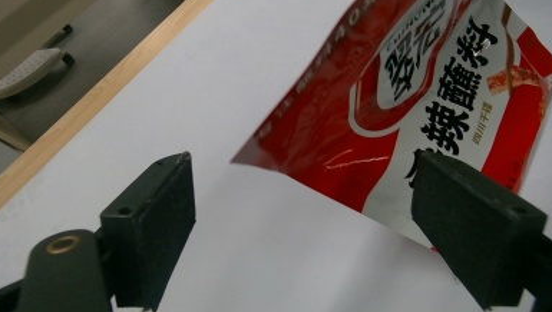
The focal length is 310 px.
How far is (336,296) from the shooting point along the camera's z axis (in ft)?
0.712

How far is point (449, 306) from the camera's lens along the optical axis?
0.198m

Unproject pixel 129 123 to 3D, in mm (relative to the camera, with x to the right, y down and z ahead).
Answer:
(-173, -38, 363)

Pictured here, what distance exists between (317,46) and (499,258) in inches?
12.44

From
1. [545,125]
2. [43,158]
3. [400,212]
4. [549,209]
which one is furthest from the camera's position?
[43,158]

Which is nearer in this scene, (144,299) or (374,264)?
(144,299)

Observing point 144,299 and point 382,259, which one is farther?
point 382,259

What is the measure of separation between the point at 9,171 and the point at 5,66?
1.000 m

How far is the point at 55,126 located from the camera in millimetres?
430

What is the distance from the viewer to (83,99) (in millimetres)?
446

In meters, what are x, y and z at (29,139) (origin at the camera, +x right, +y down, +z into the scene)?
(-1.125, -0.076, 1.390)

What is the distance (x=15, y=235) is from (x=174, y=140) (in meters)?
0.192

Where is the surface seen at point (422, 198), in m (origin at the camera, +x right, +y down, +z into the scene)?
(0.046, 0.013, 0.098)

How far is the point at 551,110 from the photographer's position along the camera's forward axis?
0.796ft

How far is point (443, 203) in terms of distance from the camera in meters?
0.087

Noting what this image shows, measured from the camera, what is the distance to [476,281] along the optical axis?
0.076 meters

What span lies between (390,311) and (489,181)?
158mm

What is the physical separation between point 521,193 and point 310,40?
24.8 centimetres

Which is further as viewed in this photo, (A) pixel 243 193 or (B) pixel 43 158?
(B) pixel 43 158

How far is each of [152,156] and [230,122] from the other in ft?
0.296

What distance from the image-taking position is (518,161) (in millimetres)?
210

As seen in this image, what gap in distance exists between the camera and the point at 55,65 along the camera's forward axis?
1.566 metres

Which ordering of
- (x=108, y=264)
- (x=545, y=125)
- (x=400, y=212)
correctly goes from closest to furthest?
(x=108, y=264) → (x=400, y=212) → (x=545, y=125)
